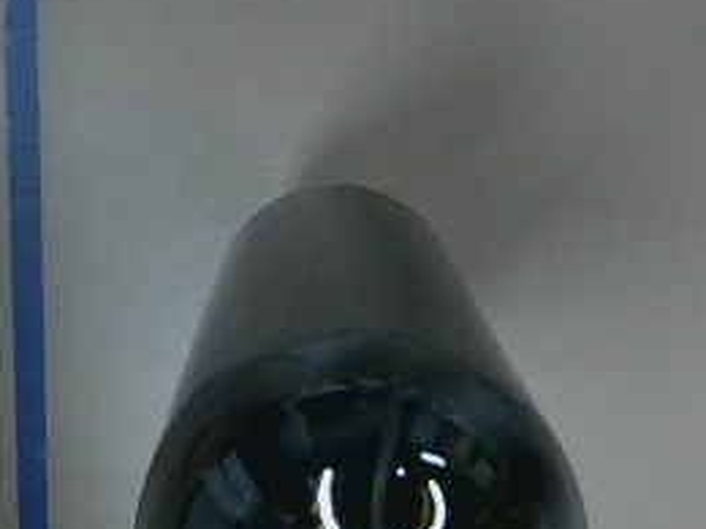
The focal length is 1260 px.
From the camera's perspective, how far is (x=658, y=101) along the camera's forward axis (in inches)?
14.51

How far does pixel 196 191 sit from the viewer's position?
37.8 centimetres

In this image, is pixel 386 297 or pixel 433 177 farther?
pixel 433 177

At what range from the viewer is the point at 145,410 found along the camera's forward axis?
0.39 m

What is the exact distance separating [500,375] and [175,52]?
0.654 ft

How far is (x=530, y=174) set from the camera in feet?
1.22

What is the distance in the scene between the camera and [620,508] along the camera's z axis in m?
0.38

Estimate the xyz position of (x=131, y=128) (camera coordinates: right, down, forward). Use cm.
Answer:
(-6.6, -4.1, 37.6)

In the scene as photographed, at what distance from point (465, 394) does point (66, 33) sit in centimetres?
22.6

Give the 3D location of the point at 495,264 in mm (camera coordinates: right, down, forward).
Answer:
(42, 0, 376)

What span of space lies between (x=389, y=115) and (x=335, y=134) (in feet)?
0.06

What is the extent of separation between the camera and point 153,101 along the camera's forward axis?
14.75 inches

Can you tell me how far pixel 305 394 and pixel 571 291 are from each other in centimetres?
20.2

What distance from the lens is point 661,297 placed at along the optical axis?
37.6cm

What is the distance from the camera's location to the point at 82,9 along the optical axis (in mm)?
372

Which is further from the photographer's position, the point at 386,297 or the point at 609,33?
the point at 609,33

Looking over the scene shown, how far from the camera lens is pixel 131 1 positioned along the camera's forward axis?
37.1cm

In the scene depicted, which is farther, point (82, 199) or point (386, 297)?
point (82, 199)

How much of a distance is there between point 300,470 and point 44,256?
22.1 centimetres

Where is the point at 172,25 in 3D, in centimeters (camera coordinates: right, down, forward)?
(-5.3, -7.0, 37.2)

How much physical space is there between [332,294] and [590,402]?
6.76 inches
